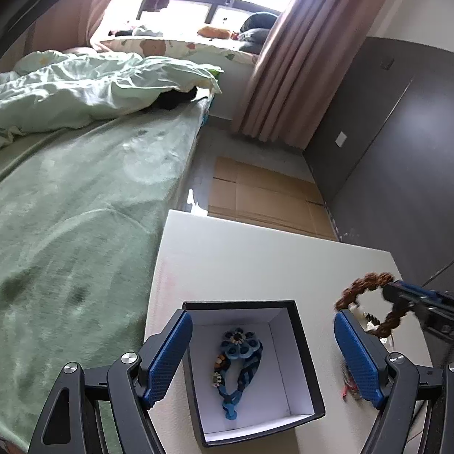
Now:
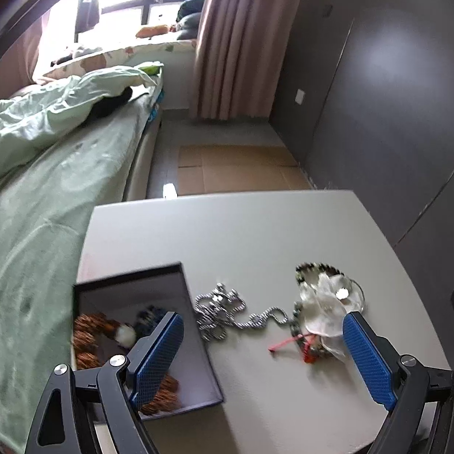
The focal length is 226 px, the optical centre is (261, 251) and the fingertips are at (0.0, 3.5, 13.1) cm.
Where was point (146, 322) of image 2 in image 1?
[238, 343]
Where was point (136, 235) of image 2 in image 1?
[218, 254]
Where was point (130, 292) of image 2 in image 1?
[228, 316]
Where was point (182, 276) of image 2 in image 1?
[288, 311]
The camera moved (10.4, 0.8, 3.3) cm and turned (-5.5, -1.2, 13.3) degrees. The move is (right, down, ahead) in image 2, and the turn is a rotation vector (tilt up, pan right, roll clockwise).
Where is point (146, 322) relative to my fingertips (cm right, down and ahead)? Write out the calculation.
Match in image 1: (238, 343)
Lens distortion: too large to triangulate
Estimated depth ~ 17.4 cm
Right of the camera ~ -10.2 cm
Down from the camera ~ 6.2 cm
From the fingertips = (right, down, depth) - fingertips = (-10.2, 6.2, 17.4) - (0.0, 3.5, 13.1) = (-10.2, 2.7, 4.3) cm
Between the fingers? no
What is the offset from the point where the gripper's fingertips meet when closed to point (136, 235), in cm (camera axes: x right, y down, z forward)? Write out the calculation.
Match in image 1: (218, 254)
Lens distortion: too large to triangulate
Estimated depth ~ 24.4 cm
Right of the camera ~ -15.2 cm
Down from the camera ~ -1.9 cm
From the fingertips = (right, down, depth) - fingertips = (-15.2, -1.9, 24.4) - (0.0, 3.5, 13.1) = (-15.2, -5.4, 11.3) cm
Between the fingers? no
